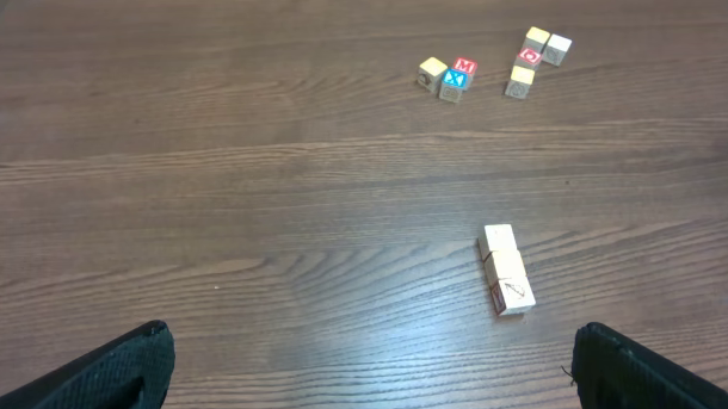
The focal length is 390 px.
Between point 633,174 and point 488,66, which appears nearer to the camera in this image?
point 633,174

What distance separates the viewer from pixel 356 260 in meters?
0.431

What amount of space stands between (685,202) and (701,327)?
160 millimetres

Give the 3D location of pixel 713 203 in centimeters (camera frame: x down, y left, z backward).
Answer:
(-0.2, -43.7, -47.4)

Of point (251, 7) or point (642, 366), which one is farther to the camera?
point (251, 7)

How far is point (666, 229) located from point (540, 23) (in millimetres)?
397

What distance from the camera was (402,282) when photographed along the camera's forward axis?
42.0 cm

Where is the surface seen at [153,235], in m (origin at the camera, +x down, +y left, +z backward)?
(0.035, 0.240, -0.443)

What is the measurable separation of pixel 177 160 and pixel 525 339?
459mm

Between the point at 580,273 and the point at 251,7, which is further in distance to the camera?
the point at 251,7

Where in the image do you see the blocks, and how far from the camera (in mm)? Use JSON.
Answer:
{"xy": [509, 268], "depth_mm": 397}

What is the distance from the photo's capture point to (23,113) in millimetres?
533

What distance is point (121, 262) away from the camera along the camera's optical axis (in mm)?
427

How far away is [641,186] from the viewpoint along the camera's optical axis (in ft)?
1.593

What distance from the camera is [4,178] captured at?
18.91 inches

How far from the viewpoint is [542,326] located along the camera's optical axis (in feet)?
1.303

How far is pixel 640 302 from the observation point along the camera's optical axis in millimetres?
411

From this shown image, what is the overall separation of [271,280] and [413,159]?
0.759ft
